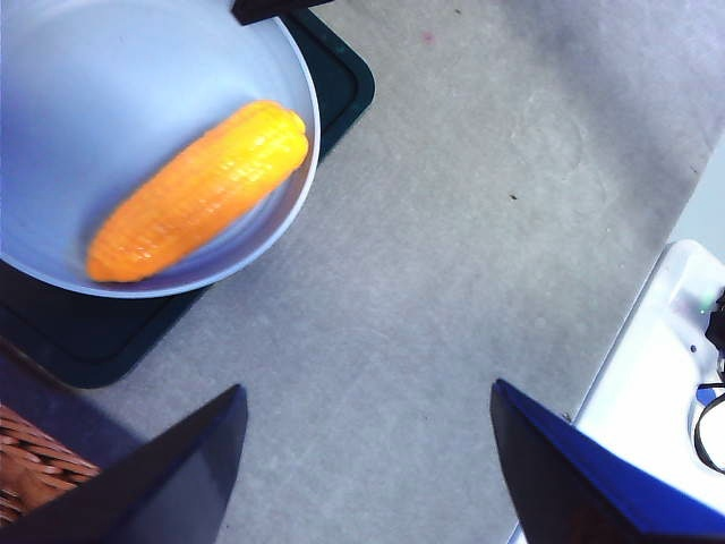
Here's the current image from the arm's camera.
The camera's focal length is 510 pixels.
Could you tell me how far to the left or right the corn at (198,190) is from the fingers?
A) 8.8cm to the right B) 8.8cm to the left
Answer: B) 8.8cm to the left
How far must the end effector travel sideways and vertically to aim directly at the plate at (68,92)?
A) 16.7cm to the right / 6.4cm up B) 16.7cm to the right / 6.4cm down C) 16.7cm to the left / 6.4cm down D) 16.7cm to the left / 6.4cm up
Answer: D) 16.7cm to the left / 6.4cm up
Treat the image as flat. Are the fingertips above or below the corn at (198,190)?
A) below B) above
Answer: A) below
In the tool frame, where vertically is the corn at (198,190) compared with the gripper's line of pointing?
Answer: 1.9cm up.
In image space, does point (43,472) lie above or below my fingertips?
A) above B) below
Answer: B) below
